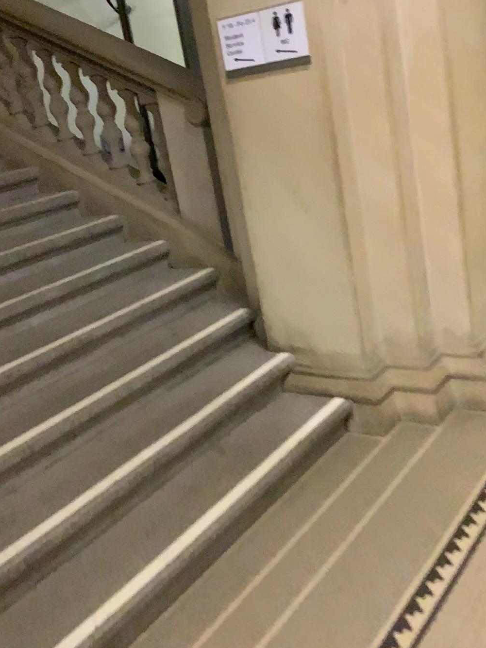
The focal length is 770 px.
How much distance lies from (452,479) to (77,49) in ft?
10.3

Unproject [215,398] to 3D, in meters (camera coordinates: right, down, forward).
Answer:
(-0.11, 0.31, 3.20)

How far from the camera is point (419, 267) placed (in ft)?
11.0

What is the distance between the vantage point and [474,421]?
10.9 feet

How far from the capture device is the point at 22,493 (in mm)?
2682

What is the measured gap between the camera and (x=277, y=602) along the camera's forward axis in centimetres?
243

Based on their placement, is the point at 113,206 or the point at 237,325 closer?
the point at 237,325

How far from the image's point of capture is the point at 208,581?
8.47 ft

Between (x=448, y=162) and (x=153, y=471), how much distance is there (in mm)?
1752

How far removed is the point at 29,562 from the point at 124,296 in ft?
5.15

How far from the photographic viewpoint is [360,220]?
326cm

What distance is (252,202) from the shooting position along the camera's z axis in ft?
11.3

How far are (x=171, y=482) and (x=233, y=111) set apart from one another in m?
1.61

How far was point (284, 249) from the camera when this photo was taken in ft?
11.3

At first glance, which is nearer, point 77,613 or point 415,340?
point 77,613

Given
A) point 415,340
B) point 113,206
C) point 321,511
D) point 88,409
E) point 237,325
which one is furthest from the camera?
point 113,206

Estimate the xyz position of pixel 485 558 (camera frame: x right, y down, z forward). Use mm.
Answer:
(758, 735, 2451)

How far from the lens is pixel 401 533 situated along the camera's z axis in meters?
2.65

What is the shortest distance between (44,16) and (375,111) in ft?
7.77

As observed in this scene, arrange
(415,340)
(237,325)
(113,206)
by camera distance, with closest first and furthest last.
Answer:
(415,340), (237,325), (113,206)

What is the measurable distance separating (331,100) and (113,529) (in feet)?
6.06

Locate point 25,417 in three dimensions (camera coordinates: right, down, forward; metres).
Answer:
(-0.82, 0.35, 2.99)
